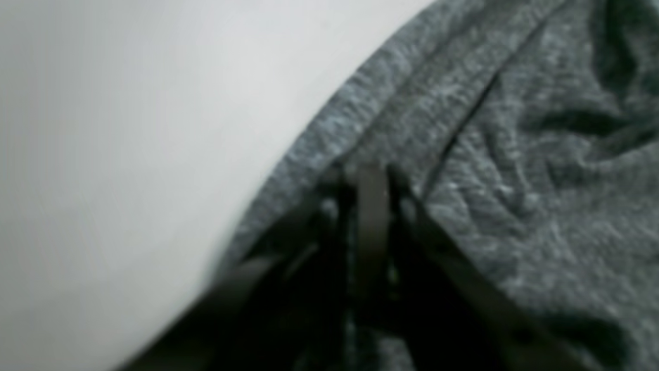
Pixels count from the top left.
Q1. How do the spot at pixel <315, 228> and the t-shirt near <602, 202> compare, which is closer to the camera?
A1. spot at pixel <315, 228>

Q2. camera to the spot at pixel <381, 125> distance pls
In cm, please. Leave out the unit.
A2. 12.0

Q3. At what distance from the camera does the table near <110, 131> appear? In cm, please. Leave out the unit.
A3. 12.0

